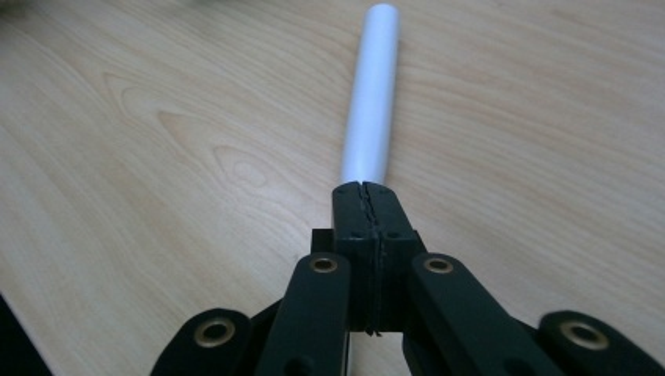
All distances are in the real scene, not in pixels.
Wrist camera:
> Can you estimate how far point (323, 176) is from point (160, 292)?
distance from point (160, 292) to point (323, 176) is roughly 10.3 centimetres
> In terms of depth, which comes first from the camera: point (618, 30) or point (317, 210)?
Of point (618, 30) and point (317, 210), nearest the camera position is point (317, 210).
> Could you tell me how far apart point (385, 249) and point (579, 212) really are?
Measured point to point, point (385, 249) and point (579, 212) are 14.5 centimetres apart.
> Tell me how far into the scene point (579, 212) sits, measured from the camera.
Along the camera's viewing axis, point (579, 212) is 16.9 centimetres out.
